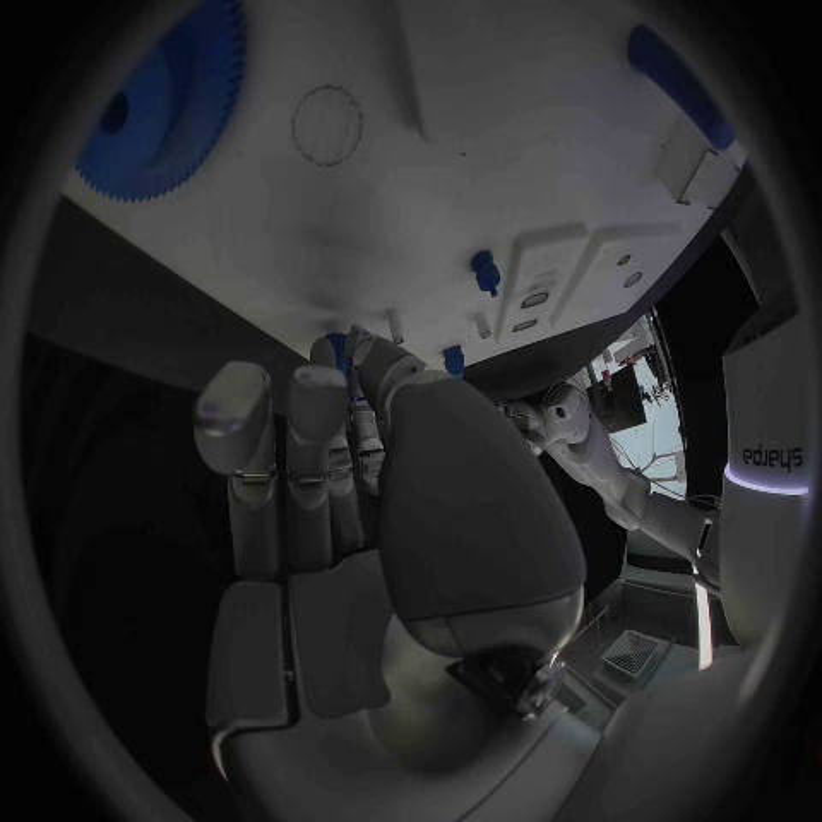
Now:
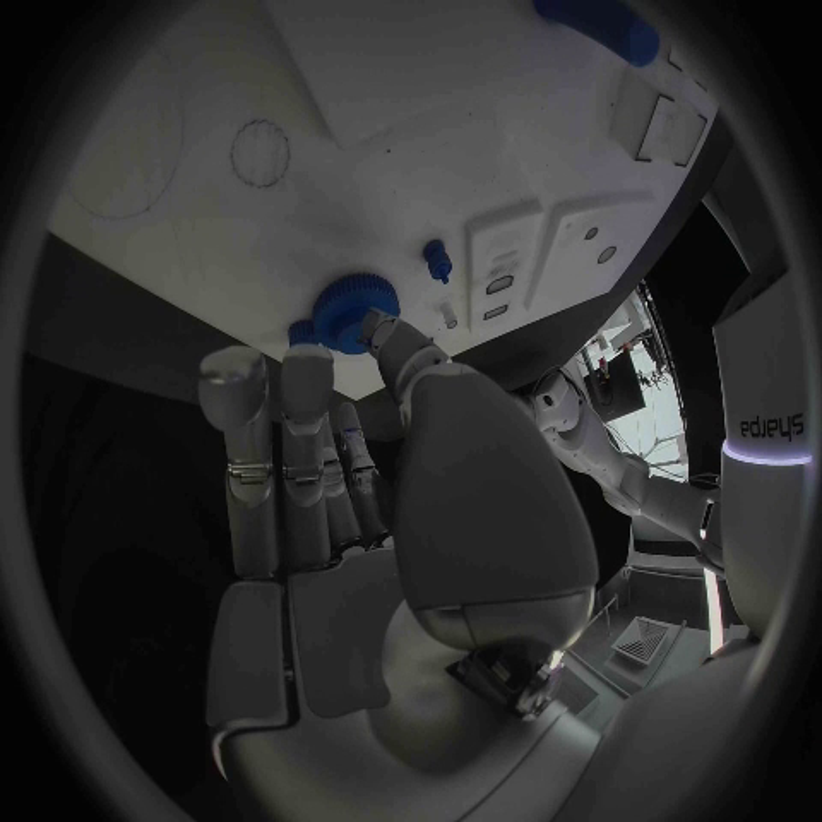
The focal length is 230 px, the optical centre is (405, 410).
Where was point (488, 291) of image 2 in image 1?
[523, 305]
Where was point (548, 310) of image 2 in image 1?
[570, 326]
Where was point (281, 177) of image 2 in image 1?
[344, 157]
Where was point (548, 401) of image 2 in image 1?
[560, 413]
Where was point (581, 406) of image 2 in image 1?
[590, 420]
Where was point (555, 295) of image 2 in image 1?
[579, 313]
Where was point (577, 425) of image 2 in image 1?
[587, 438]
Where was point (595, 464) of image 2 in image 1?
[600, 478]
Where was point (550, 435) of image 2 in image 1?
[560, 447]
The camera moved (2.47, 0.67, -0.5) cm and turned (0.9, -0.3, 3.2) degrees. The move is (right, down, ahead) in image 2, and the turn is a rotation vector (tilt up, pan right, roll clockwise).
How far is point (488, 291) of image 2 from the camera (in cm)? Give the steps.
In image 1: (523, 305)
Lens distortion: too large to triangulate
Estimated depth ≈ 16.9 cm
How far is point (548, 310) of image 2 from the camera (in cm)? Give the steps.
In image 1: (570, 326)
Lens distortion: too large to triangulate
Estimated depth ≈ 23.9 cm
